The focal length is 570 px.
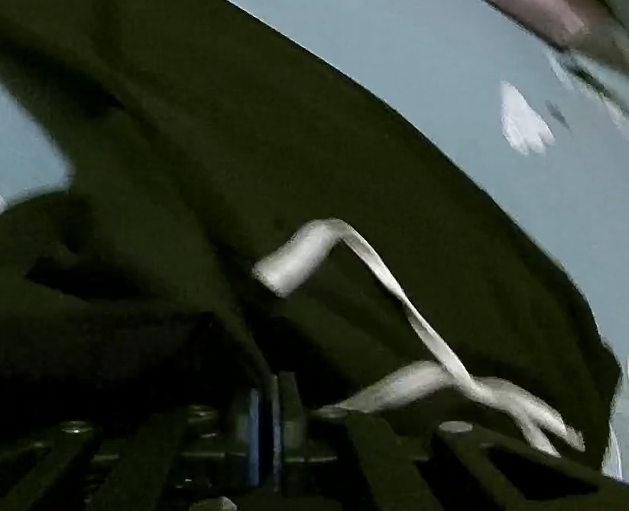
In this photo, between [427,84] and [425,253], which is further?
[427,84]

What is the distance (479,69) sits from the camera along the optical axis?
0.63m

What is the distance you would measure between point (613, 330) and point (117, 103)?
426 millimetres

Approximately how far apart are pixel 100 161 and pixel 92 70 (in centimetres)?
7.7

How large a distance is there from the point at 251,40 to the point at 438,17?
0.35m

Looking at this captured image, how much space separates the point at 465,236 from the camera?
0.38 metres

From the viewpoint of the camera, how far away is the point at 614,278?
49.1 cm

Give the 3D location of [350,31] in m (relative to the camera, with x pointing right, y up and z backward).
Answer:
(0.038, 0.220, -0.530)

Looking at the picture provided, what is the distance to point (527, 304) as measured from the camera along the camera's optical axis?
35.1 cm

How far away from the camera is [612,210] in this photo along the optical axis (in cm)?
57.9

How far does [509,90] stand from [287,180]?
41.0 cm

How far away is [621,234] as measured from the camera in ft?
1.82

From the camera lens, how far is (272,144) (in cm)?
35.8

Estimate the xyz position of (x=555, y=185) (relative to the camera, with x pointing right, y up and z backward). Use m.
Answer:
(0.245, 0.070, -0.537)

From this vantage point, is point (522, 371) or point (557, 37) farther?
point (557, 37)

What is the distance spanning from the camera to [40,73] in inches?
12.29

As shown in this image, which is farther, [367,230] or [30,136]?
[367,230]
